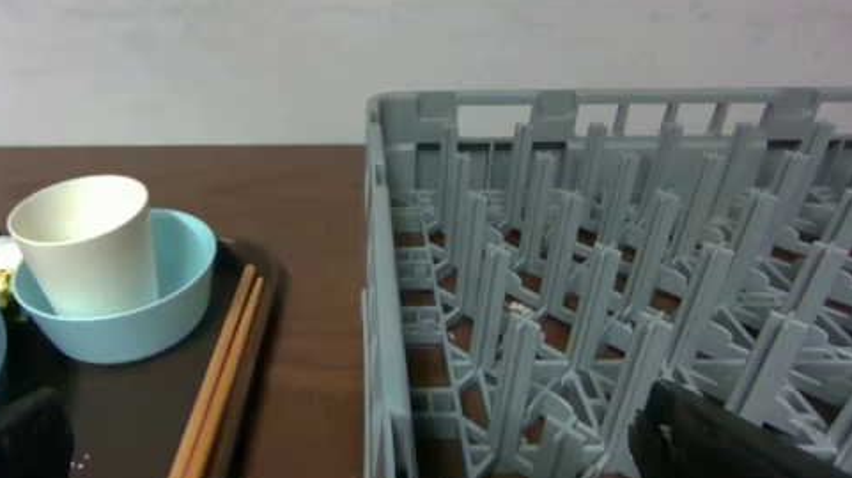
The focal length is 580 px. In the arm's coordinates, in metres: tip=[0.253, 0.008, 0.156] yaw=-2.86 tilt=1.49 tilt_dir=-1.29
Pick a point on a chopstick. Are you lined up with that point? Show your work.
Chopstick: pixel (229, 331)
Going straight down, the gripper lands: below the picture
Offset right in the picture ≈ -0.079 m
Offset up in the picture ≈ 0.213 m
Picture right, in the arm's axes = (cos(yaw), sin(yaw)) = (cos(-2.86), sin(-2.86)) = (-0.961, -0.278)
Picture up, in the arm's axes = (-sin(yaw), cos(yaw)) = (0.278, -0.961)
Move = offset right × picture right + offset up × picture up = -0.079 × (-0.961, -0.278) + 0.213 × (0.278, -0.961) = (0.135, -0.183) m
Goal = tip + move = (0.253, 0.008) + (0.135, -0.183) = (0.388, -0.175) m
Length of the move = √(0.135² + (-0.183)²) = 0.227 m
Lined up (within 0.02 m)? 0.227 ≥ 0.02, so no
